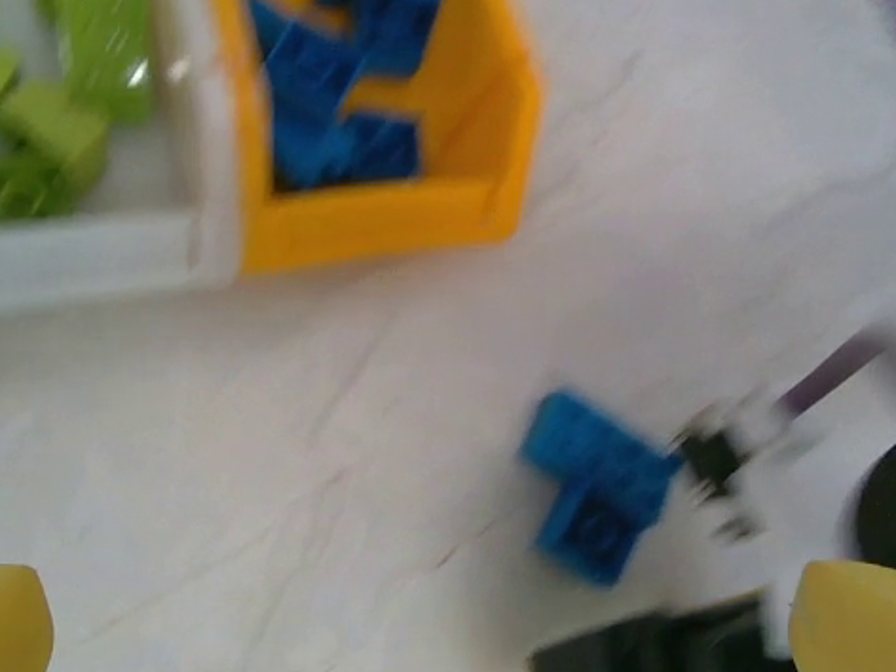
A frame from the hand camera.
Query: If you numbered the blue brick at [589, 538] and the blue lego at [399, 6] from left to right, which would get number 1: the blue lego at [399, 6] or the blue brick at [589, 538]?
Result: the blue lego
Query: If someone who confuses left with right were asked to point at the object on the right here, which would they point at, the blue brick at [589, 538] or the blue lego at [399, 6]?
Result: the blue lego
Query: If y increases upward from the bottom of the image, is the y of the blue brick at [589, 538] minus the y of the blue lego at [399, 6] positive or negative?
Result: negative
